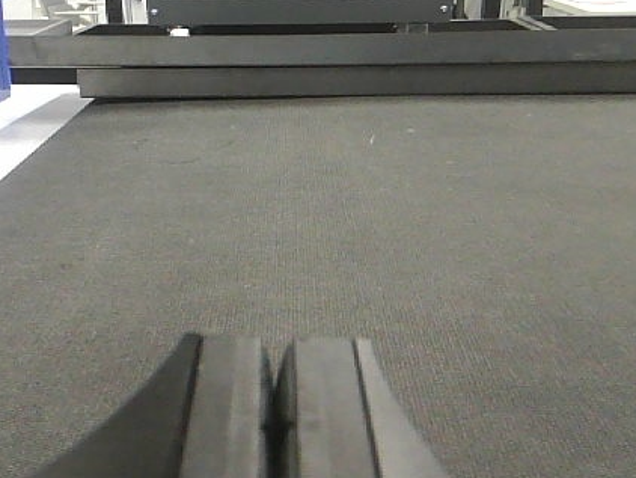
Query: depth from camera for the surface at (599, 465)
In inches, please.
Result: Approx. 12.6 in.
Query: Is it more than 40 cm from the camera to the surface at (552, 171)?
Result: Yes.
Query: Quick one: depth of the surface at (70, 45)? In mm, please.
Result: Approx. 927 mm.
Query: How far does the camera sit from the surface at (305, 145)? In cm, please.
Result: Approx. 78.2 cm.
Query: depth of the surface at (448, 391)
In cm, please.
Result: Approx. 36.6 cm.
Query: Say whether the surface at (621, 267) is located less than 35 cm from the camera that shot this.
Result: No.
